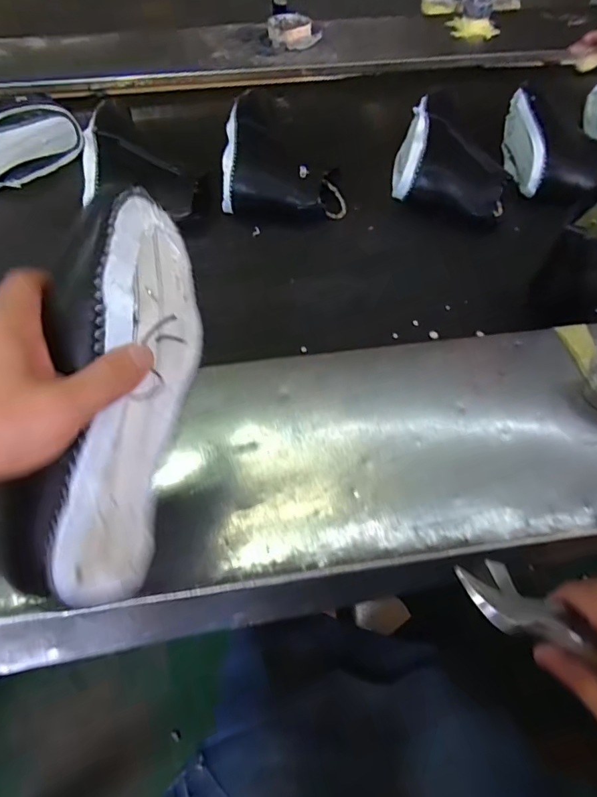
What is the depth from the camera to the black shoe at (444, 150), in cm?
72.4
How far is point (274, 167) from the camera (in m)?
0.719
